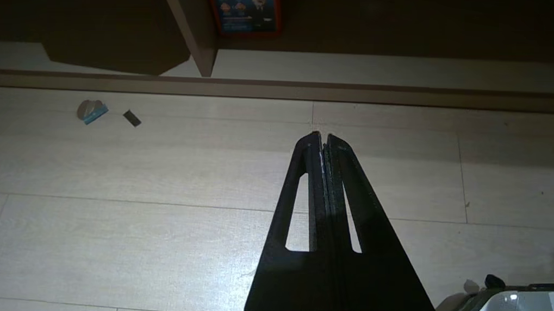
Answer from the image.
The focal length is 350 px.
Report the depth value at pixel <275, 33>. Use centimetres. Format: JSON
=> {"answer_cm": 74.9}
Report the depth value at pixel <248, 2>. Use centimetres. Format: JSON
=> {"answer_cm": 68.2}
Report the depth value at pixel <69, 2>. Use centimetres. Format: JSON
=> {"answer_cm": 83.1}
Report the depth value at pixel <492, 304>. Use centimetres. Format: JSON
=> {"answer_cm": 38.6}
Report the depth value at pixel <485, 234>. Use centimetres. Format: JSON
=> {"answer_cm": 65.2}
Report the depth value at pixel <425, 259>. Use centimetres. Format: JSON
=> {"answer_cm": 64.4}
